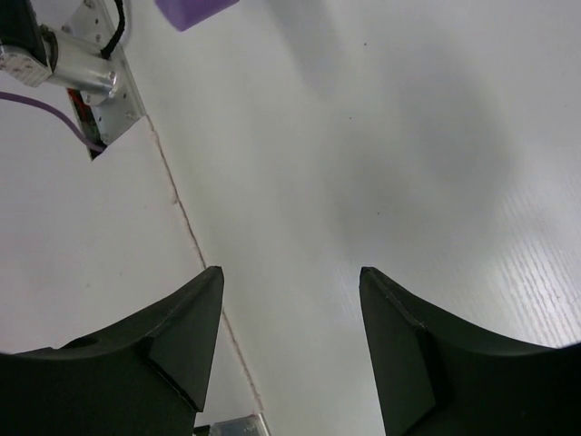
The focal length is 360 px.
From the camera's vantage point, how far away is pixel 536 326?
0.294 m

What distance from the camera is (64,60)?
0.430 m

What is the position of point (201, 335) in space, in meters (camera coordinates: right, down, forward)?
(-0.031, 0.036, 0.114)

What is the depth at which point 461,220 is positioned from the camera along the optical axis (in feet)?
1.029

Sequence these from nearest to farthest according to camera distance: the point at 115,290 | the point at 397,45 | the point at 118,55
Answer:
the point at 397,45, the point at 118,55, the point at 115,290

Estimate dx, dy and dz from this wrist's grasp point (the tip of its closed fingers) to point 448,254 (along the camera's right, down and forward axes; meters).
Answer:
(0.139, 0.008, 0.172)

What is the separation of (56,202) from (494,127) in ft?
2.051

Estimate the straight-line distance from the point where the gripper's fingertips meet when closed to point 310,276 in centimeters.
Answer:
24.0

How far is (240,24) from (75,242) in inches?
16.37

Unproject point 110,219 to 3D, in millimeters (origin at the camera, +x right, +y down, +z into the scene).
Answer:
(-273, -4, 519)

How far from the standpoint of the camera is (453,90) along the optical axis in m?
0.308

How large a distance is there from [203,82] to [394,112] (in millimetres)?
235

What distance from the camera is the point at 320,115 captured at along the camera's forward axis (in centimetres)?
36.6

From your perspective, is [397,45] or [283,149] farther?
[283,149]

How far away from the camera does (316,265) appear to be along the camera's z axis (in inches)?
15.01

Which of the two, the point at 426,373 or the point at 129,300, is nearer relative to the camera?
the point at 426,373

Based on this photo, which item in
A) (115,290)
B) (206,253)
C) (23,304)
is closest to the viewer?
(206,253)

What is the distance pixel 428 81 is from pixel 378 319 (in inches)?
10.59

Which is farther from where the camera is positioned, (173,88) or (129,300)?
(129,300)

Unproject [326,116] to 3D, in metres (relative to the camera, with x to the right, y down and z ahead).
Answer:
(0.030, -0.107, 0.363)

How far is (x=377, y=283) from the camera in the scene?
121 millimetres

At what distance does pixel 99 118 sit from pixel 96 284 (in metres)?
0.249

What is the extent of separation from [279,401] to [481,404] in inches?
15.97

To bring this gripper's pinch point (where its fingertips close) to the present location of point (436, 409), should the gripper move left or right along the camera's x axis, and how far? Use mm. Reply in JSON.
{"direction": "right", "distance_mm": 31}

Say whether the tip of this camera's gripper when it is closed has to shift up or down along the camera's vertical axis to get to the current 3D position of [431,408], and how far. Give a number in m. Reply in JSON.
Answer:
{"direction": "down", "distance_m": 0.017}

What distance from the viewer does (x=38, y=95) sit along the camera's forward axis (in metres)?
0.574

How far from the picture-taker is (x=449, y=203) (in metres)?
0.317
